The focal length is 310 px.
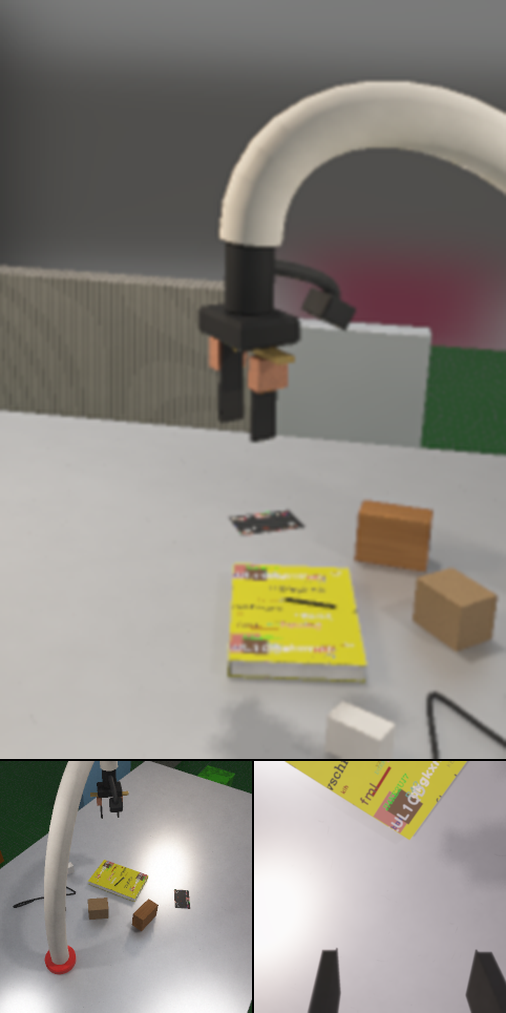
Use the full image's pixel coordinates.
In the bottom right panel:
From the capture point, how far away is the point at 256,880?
0.358m

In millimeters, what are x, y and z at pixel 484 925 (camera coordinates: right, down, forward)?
(131, 48, 387)

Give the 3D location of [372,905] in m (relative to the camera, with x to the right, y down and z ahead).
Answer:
(-0.009, 0.023, 0.374)

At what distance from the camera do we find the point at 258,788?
0.310 meters

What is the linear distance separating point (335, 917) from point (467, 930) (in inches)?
6.59

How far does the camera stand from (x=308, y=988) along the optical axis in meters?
0.440

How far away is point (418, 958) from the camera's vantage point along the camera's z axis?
412 mm

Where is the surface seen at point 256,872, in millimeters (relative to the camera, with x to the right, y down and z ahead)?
(-145, -17, 354)

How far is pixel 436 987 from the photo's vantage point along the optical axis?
0.437 metres

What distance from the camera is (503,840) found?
33.5 cm

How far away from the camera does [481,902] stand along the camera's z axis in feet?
1.220

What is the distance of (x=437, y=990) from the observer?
0.440m

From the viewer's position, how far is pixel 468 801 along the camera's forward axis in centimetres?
31.6
